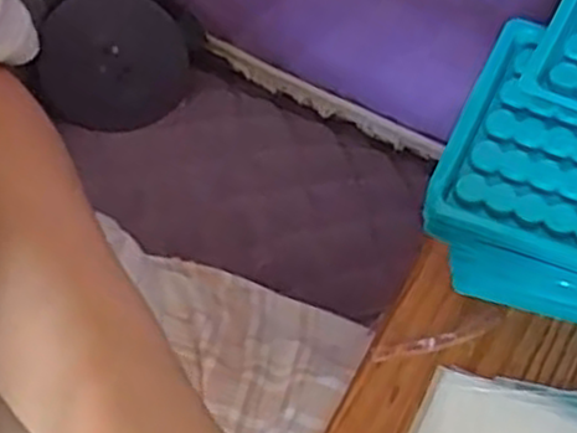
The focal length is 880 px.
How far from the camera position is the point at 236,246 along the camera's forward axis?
1.670 feet

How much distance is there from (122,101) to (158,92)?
0.021 m

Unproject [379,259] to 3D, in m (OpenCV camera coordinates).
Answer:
(0.051, 0.024, 0.495)

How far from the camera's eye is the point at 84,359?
0.767 ft

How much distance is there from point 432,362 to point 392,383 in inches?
0.74

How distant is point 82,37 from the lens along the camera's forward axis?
541 millimetres

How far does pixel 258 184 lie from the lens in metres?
0.529

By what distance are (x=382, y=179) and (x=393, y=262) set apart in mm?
60

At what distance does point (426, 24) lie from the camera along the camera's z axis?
456 mm

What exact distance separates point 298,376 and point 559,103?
0.162 metres

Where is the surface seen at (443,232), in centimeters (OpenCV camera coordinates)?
(5.7, 0.6, 32.3)

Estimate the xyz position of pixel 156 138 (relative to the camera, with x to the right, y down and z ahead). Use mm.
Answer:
(-77, -46, 557)

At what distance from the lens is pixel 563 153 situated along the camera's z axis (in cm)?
31.8

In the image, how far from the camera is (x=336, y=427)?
359 millimetres

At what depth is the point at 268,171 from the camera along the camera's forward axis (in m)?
0.533

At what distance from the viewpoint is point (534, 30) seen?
34.5 cm
